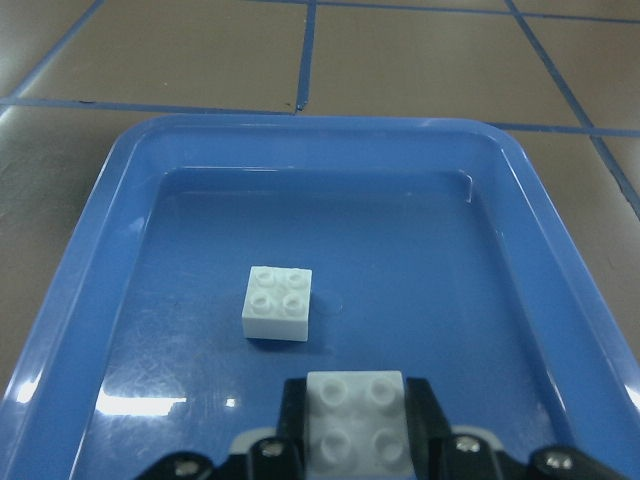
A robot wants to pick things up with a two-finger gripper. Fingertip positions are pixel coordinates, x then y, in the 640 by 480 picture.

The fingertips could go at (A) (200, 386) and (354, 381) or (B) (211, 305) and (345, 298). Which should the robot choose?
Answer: B

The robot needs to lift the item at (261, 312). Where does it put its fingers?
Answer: [[227, 305], [330, 310]]

